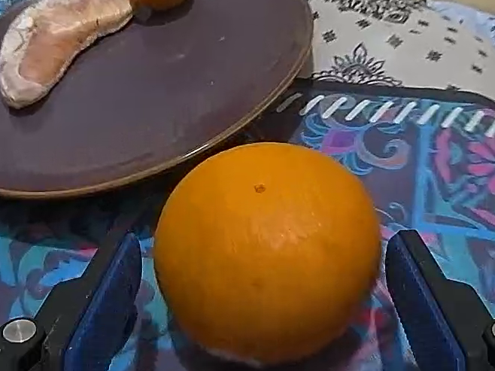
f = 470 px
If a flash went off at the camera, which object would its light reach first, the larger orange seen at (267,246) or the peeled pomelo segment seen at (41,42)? the larger orange
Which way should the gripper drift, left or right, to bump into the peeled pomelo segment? left
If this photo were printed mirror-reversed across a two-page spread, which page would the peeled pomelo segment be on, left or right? right
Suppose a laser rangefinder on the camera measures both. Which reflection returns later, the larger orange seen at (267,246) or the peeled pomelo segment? the peeled pomelo segment
